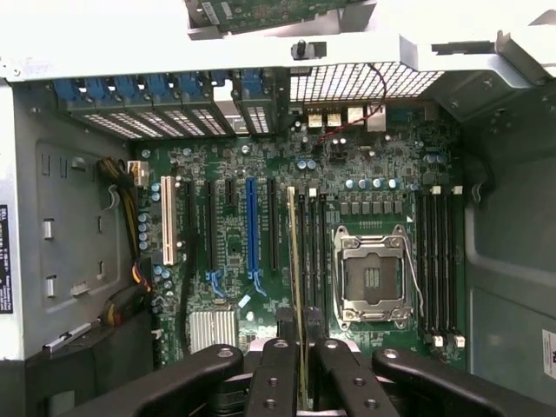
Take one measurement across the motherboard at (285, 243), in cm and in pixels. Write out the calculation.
Physical span: about 32.1 cm
Endpoints: (141, 250), (463, 235)
Apparent span = sqrt((463 - 141)^2 + (250 - 235)^2) = 322 px
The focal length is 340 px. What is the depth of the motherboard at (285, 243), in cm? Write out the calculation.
Depth = focal length * physical span / apparent span = 340 * 32.1 / 322 = 33.9 cm
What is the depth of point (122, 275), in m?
0.324
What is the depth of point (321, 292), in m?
0.338
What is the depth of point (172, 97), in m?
0.231
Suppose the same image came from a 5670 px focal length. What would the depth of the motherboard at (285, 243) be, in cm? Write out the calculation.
Depth = focal length * physical span / apparent span = 5670 * 32.1 / 322 = 565.2 cm
